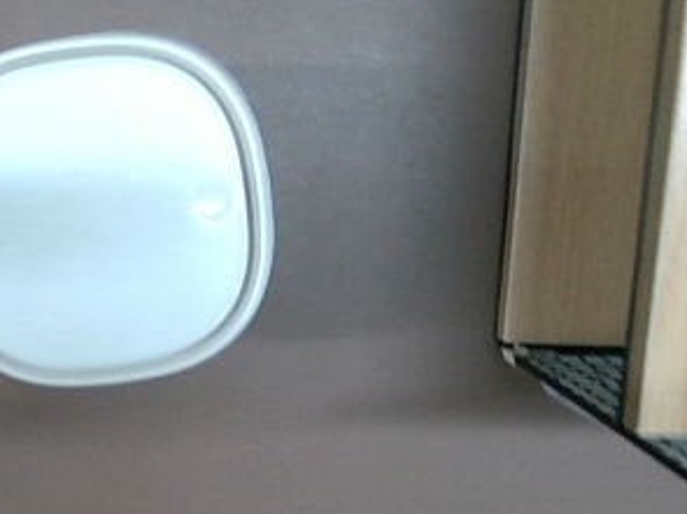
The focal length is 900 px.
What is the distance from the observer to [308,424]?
0.491 m

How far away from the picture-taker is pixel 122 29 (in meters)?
0.450

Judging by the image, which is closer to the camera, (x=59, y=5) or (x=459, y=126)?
(x=59, y=5)

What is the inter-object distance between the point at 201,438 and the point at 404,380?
11.5 centimetres

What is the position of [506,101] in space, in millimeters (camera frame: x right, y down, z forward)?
(82, -80, 486)

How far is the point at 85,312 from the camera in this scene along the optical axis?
1.081ft

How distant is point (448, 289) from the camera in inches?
19.45

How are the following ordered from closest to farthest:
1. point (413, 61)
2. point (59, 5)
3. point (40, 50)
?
point (40, 50) → point (59, 5) → point (413, 61)

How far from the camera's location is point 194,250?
0.335 meters

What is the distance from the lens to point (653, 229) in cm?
33.6

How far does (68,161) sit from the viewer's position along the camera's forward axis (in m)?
0.324

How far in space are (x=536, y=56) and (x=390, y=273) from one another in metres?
0.130

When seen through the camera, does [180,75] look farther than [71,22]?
No

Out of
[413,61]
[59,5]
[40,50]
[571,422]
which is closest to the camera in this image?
[40,50]

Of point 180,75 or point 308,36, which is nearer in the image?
point 180,75

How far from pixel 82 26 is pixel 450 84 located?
0.191 meters

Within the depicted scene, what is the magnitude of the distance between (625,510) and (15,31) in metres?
0.421

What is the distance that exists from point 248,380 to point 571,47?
23.5 centimetres

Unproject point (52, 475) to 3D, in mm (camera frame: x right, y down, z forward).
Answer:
(-159, 120, 471)

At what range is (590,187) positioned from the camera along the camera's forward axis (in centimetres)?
48.0

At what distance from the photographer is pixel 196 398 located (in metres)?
0.479

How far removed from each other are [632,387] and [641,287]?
0.120 ft

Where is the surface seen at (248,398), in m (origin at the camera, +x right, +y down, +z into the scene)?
(-0.052, 0.077, 0.484)
